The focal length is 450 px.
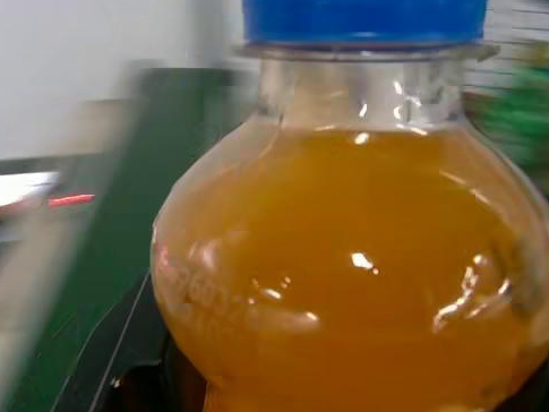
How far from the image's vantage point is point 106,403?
58mm

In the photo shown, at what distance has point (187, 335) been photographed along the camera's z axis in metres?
0.061

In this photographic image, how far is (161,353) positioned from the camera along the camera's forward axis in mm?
63

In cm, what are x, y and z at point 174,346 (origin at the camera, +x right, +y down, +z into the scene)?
(-1.4, 2.1, 6.5)

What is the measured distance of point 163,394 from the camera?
0.208ft

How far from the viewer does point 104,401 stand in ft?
0.190

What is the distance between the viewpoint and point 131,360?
0.062 meters

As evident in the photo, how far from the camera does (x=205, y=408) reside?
69 mm

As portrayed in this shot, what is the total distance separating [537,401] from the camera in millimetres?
63

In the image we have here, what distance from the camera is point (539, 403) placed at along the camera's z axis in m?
0.062
